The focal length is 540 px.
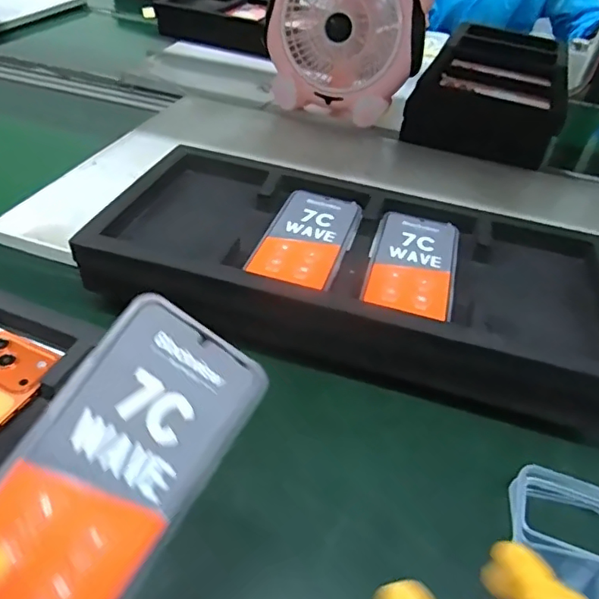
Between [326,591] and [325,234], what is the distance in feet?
1.020

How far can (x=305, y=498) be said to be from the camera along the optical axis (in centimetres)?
39.4

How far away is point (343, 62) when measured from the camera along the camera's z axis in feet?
2.968

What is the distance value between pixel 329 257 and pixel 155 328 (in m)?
0.260

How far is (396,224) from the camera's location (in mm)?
555

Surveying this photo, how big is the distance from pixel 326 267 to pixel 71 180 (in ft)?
1.279

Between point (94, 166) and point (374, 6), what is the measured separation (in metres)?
0.496

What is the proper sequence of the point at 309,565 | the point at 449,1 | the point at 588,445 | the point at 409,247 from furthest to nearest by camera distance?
the point at 449,1, the point at 409,247, the point at 588,445, the point at 309,565

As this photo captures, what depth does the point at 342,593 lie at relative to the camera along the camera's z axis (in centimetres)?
35.5

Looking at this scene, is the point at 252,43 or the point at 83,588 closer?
the point at 83,588

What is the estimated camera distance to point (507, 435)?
0.451 m

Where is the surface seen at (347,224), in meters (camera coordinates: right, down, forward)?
(0.049, -0.076, 0.551)

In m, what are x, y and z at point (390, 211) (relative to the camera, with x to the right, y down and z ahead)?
(0.095, -0.092, 0.569)

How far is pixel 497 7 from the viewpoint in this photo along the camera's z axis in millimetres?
1453

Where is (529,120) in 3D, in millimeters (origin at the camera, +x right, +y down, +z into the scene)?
(338, -262, 795)

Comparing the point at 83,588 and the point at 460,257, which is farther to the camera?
the point at 460,257

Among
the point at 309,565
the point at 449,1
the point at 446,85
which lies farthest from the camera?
the point at 449,1

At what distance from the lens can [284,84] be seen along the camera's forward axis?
904 mm

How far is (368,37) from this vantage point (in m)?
0.873

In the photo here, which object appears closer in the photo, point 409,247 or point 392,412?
point 392,412

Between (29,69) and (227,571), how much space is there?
40.08 inches

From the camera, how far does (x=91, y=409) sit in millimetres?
262

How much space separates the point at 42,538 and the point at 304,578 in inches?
7.28
